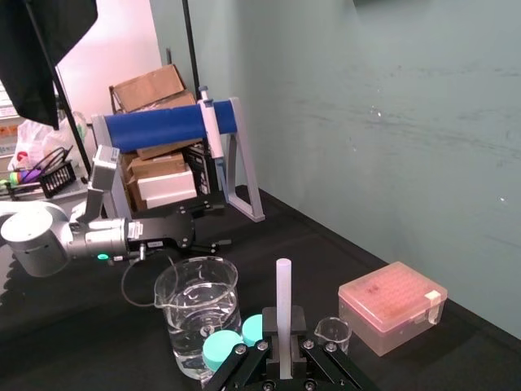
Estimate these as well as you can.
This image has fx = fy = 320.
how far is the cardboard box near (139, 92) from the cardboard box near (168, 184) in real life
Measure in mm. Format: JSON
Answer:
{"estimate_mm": 516}
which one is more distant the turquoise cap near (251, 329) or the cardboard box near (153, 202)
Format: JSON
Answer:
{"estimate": "cardboard box"}
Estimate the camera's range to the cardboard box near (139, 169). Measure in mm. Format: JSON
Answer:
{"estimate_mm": 1783}
